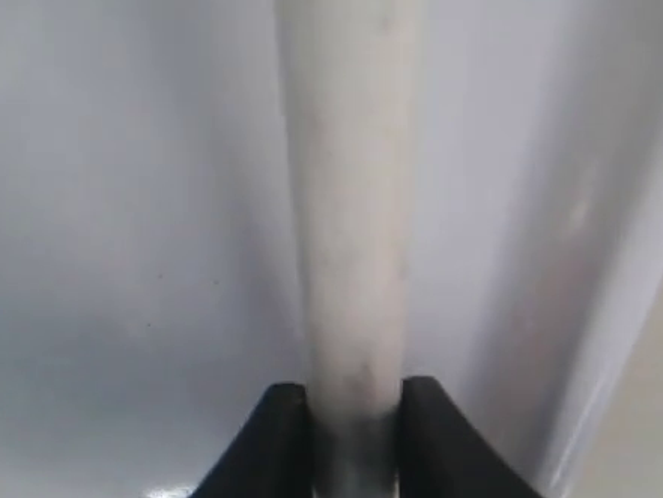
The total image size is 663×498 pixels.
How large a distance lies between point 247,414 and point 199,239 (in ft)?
0.134

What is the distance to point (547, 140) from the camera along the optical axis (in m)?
0.101

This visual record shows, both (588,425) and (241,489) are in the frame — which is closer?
(241,489)

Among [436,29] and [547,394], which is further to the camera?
[547,394]

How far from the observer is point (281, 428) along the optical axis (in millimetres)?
100

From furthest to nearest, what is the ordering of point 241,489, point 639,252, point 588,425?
point 588,425 > point 639,252 > point 241,489

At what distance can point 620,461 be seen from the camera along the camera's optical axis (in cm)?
13.0

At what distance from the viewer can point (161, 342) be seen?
0.144m

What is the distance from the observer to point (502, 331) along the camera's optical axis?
0.121m

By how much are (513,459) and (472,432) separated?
4.4cm

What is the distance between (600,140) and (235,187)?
0.183ft

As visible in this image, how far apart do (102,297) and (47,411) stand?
0.040m

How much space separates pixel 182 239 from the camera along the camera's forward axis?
5.07 inches

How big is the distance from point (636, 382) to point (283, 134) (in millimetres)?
69

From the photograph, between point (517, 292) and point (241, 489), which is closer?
point (241, 489)

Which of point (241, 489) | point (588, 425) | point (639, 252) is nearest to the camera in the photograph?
point (241, 489)

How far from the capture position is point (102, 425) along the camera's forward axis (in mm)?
162

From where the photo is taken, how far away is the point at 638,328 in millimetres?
114

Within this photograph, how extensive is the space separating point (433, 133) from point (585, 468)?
0.226 feet

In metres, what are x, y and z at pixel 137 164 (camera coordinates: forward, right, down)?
(0.122, -0.032, -0.014)

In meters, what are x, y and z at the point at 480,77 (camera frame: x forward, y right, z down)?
(0.099, 0.020, -0.023)

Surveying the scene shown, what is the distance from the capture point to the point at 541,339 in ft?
0.393

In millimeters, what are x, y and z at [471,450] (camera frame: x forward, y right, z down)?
(93, 17, 25)
